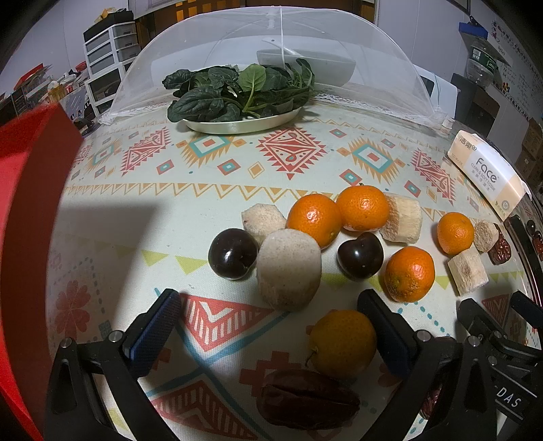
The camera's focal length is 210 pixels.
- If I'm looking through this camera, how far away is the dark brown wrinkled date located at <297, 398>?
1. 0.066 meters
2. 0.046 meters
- 1.
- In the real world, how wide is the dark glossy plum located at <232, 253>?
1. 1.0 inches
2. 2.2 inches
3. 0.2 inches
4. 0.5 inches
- 1.
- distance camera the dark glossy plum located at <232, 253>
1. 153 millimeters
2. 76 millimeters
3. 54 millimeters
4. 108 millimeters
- 4.
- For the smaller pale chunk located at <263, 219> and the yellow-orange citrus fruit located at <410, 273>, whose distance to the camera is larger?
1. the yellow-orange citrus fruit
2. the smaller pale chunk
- 2.
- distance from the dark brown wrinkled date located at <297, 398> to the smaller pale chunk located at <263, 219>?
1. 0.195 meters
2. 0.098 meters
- 2.
